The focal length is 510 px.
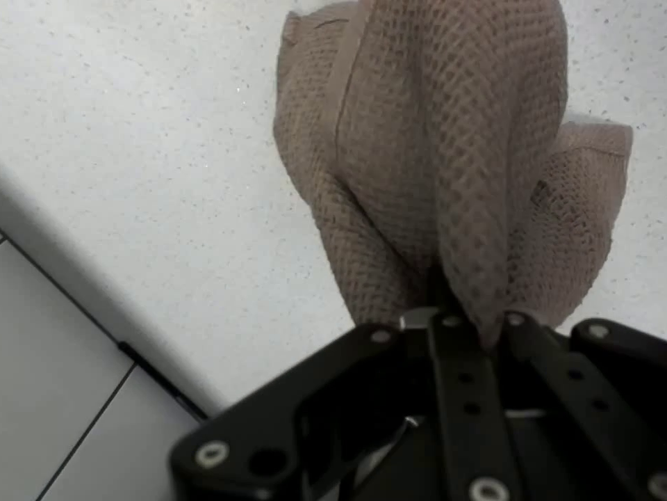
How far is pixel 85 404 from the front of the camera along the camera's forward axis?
56.9 centimetres

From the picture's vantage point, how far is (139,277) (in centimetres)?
52.9

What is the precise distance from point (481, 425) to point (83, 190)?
471 millimetres

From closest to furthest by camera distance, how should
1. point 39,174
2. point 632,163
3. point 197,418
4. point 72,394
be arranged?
point 632,163 → point 39,174 → point 72,394 → point 197,418

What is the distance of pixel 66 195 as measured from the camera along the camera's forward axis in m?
0.484

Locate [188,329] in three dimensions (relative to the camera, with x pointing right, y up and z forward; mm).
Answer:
(-157, -86, 564)

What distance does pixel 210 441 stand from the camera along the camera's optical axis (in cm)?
9.0

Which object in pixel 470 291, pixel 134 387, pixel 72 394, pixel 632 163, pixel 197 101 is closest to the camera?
pixel 470 291

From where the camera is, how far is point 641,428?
0.079 meters

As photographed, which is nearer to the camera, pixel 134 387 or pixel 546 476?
pixel 546 476

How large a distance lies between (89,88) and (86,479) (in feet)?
1.312

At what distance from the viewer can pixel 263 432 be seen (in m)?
0.091

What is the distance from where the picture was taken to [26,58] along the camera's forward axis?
40.0 centimetres

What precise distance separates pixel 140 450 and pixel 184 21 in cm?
48.4

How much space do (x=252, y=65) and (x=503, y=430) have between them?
0.318m

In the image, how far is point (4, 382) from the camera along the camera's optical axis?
0.511 metres

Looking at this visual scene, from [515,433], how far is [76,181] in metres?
0.471

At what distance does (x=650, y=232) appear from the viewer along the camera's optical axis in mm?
336

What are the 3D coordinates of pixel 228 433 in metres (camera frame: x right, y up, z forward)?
(-0.018, -0.032, 0.091)

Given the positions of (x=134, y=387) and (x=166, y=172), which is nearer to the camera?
(x=166, y=172)

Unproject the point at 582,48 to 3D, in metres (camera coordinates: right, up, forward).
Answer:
(0.140, 0.114, 0.280)

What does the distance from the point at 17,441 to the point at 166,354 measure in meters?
0.160

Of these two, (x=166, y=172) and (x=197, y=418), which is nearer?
(x=166, y=172)
